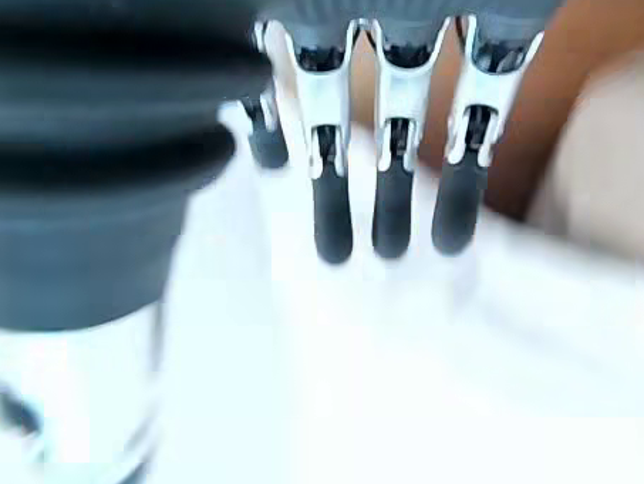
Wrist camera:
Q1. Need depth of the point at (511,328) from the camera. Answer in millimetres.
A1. 376 mm.

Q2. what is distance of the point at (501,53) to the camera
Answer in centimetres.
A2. 10.5 cm.

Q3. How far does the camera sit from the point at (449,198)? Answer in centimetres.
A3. 14.3 cm.

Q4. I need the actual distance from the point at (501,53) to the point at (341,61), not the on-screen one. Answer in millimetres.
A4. 41 mm.

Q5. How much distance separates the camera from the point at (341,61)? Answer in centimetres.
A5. 12.0 cm.

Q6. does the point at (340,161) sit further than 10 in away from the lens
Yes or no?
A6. No.

